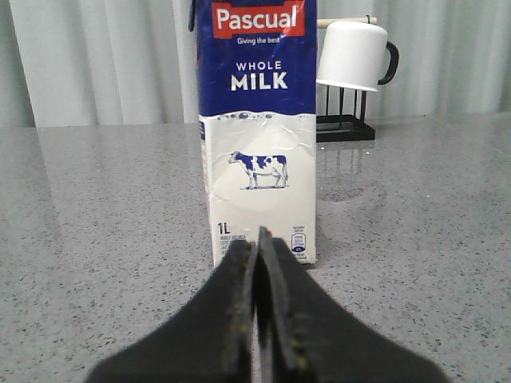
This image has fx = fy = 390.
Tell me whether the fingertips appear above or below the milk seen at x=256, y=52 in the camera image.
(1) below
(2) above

(1) below

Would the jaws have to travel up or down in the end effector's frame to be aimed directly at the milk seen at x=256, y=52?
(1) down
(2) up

(2) up

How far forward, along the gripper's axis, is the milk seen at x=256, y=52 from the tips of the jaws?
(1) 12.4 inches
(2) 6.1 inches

(2) 6.1 inches

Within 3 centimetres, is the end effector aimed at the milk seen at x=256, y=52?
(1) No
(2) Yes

(1) No

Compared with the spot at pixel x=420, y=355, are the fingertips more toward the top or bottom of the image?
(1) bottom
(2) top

(2) top

